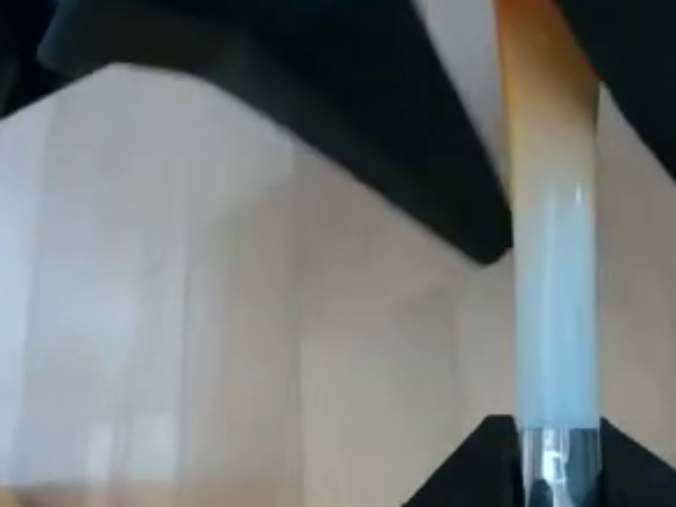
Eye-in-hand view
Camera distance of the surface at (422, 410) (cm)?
Somewhere near 15.9 cm.
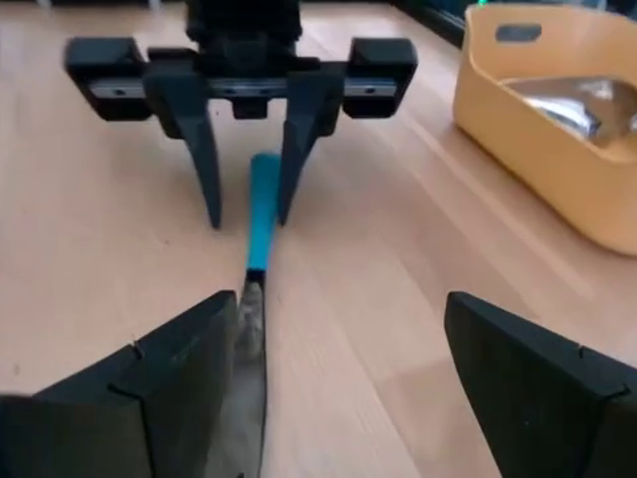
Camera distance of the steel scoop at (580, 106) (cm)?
Somewhere near 29.9 cm.
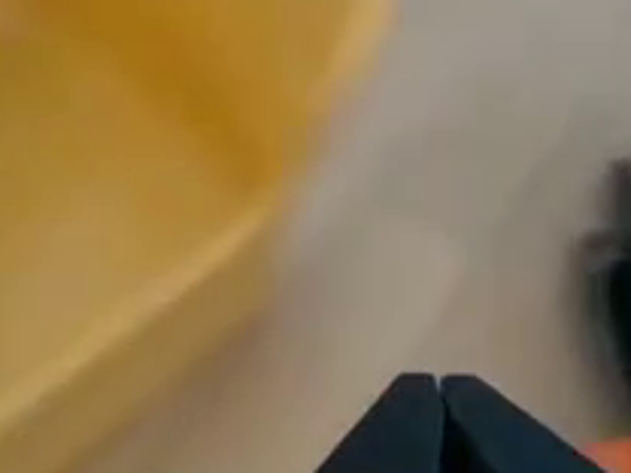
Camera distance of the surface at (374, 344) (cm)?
Somewhere near 20.3 cm.
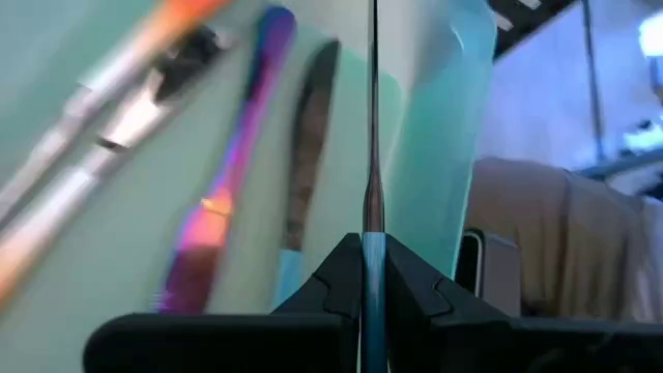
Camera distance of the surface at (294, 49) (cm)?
Somewhere near 19.3 cm.
